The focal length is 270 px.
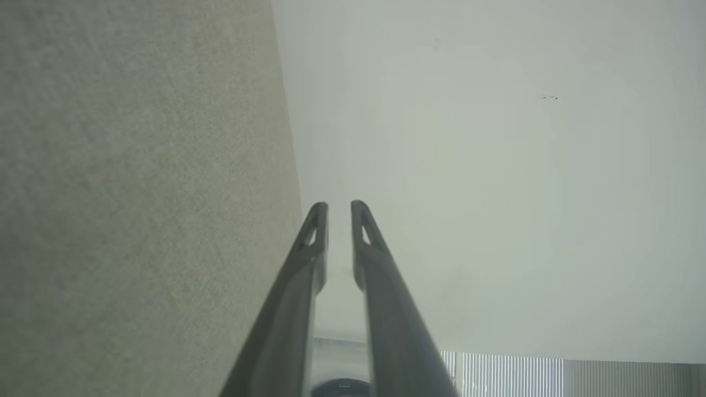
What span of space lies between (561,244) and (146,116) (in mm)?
988

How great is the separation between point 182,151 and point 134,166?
3.3 centimetres

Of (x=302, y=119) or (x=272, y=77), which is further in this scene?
(x=302, y=119)

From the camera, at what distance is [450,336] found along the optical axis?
1.137 m

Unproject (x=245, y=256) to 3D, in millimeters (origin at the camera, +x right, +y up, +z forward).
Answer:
(-98, -61, 247)

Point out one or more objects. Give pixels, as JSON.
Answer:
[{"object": "ribbed panel", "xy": [507, 375]}]

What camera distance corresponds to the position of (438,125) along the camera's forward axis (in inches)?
23.79

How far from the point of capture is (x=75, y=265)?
0.365 feet

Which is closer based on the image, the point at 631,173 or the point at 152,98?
the point at 152,98

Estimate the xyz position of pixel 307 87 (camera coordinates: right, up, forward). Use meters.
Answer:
(-0.096, 0.221, 0.576)

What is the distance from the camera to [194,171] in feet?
0.579

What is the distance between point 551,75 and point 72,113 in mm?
689

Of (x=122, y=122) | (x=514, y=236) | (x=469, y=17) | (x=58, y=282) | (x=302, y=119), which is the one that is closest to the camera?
(x=58, y=282)

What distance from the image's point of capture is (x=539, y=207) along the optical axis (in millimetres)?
714

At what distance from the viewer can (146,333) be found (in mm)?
149

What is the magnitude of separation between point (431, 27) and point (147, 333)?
1.901 feet

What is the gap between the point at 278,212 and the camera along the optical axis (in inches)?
12.64

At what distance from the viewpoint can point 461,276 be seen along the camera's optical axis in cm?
90.4
